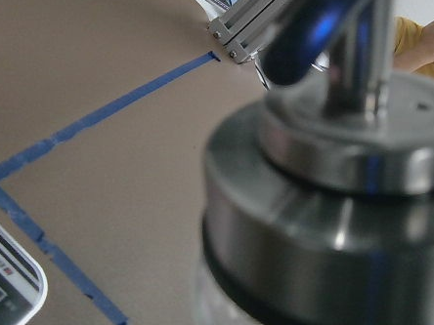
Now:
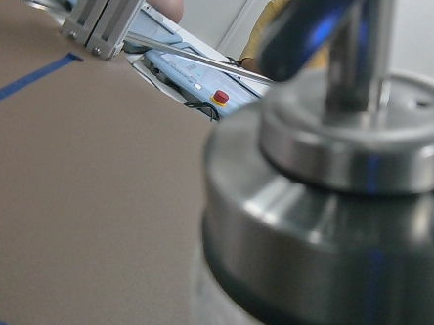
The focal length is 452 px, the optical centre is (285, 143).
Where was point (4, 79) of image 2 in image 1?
[156, 70]
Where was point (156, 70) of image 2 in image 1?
hidden
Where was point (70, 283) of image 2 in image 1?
[172, 286]
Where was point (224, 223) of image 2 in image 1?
moved
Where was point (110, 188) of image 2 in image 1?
hidden
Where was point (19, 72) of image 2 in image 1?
[168, 65]
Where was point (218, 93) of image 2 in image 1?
hidden
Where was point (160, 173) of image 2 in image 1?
hidden
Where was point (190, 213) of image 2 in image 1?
hidden
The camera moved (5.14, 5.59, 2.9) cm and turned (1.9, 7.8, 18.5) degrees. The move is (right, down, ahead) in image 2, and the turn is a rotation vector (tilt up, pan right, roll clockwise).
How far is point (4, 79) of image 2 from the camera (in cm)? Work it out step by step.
In image 1: (156, 70)
Lens distortion: small
Corrected for the turn = (156, 70) rotated by (-1.9, -7.8, -18.5) degrees = (73, 139)
Disparity in x = 73 - 4 = 69 px
Pixels from centre = 73 - 285 = -212 px
Depth = (focal length * move right - pixels from centre * move ahead) / disparity = (452 * 5.14 - (-212) * 2.9) / 69 = (2323.28 - (-614.8)) / 69 = 2938.08 / 69 = 42.6 cm
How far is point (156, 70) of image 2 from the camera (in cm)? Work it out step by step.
In image 1: hidden, so can't triangulate
Estimated depth ~ 87.8 cm
